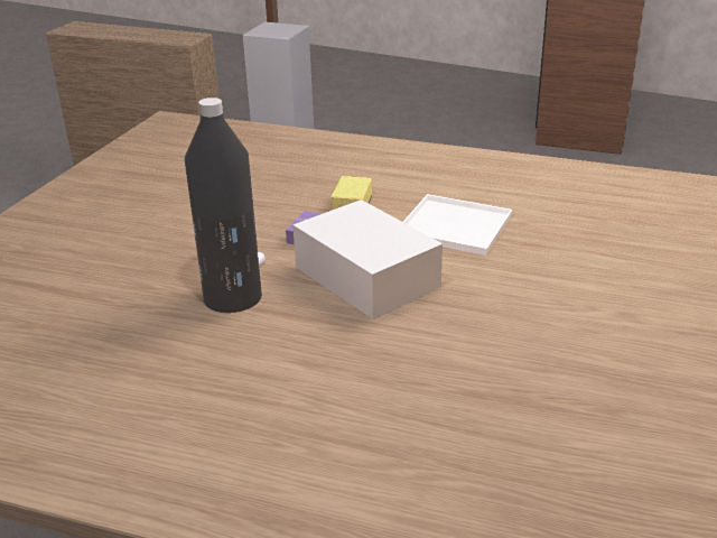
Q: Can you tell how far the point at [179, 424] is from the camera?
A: 1.06 meters
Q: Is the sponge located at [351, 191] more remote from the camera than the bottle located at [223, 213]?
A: yes
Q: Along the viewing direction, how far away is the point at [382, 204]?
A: 1.57 meters
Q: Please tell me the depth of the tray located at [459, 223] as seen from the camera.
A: 1.50 meters
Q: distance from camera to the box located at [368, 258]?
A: 1.25 meters
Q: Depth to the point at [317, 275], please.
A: 1.33 meters
